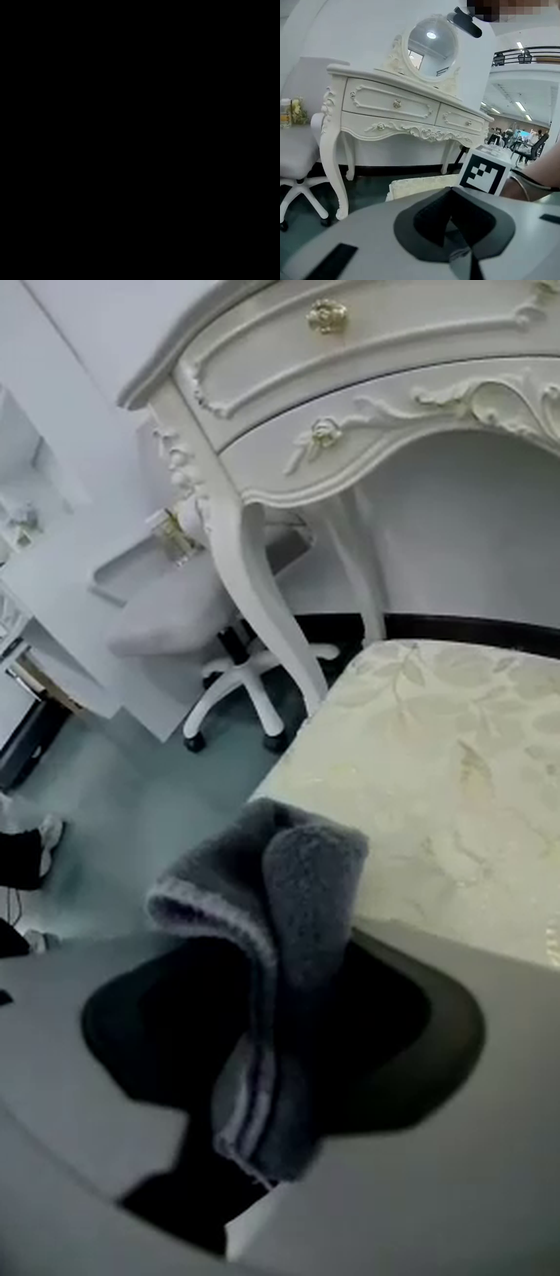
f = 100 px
| nearer item, the white carved dressing table near (401,110) vs the spot at (434,159) | white carved dressing table near (401,110) |
| the seat near (422,185) range from camera (mm) | 331 |
| distance camera to the spot at (435,184) (mm) | 341 |
| depth of the spot at (419,178) (mm) | 366 |
| range to the spot at (477,88) (mm) | 940 |
| more distant of the spot at (525,102) / the spot at (507,62) | spot at (525,102) |
| the spot at (369,133) z distance from camera (mm) | 385 |
| direct distance the seat near (422,185)–the spot at (525,102) (mm) | 5186 |
